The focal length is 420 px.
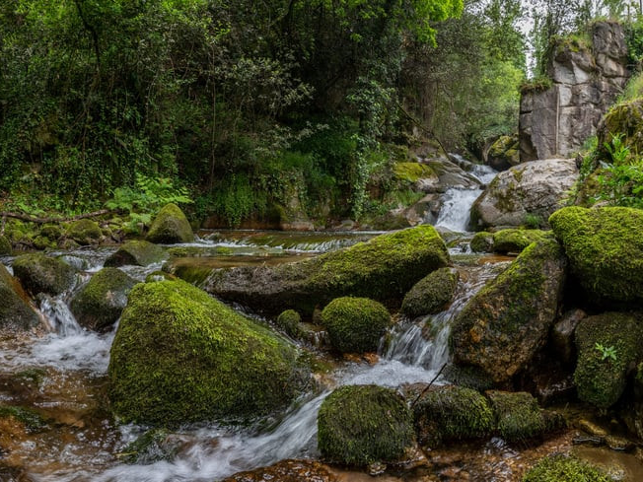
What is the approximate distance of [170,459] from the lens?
2.91m

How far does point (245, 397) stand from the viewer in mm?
3456

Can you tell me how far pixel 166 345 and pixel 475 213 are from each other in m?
9.90

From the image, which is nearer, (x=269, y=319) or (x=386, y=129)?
(x=269, y=319)

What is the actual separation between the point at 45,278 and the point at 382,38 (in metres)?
12.6

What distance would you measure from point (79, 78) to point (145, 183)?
3.55m

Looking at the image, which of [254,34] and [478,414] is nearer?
[478,414]

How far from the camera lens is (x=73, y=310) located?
17.5 feet

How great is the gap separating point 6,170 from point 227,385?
35.7ft

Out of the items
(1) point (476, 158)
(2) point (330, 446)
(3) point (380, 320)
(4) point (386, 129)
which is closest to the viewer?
(2) point (330, 446)

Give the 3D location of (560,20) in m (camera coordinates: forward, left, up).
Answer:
(19.38, -10.70, 9.90)

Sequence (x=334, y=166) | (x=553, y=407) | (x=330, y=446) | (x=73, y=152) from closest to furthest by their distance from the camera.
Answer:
(x=330, y=446) < (x=553, y=407) < (x=73, y=152) < (x=334, y=166)

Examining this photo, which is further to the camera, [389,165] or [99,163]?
[389,165]

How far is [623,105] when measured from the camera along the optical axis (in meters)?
8.83

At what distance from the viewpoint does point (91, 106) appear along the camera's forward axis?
11584mm

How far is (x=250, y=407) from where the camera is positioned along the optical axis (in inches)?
136

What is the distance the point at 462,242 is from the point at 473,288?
12.6 feet

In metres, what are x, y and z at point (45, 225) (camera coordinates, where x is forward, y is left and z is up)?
(9.43, 6.29, 0.36)

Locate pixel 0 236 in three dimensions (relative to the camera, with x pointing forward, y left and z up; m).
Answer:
(7.80, 6.08, 0.09)

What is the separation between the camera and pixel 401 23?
14398 mm

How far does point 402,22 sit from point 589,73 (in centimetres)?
934

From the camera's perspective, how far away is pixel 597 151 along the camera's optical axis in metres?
8.44

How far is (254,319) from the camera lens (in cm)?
510
